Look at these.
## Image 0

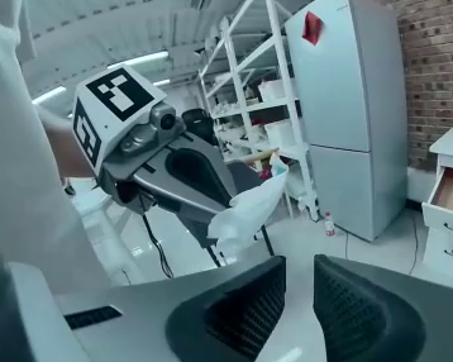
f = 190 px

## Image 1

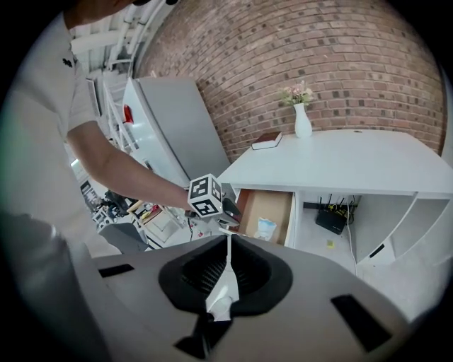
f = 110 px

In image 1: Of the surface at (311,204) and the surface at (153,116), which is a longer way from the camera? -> surface at (311,204)
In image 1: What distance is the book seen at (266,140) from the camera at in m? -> 0.63
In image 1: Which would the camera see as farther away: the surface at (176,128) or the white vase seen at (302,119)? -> surface at (176,128)
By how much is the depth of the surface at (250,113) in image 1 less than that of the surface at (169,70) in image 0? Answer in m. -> 4.54
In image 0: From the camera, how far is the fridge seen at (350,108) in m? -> 0.81
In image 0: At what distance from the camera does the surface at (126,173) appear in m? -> 0.19
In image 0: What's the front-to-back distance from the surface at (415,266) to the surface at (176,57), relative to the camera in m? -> 3.83
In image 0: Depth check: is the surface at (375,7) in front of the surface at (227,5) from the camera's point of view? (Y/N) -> Y
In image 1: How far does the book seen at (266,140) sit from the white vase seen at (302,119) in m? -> 0.26
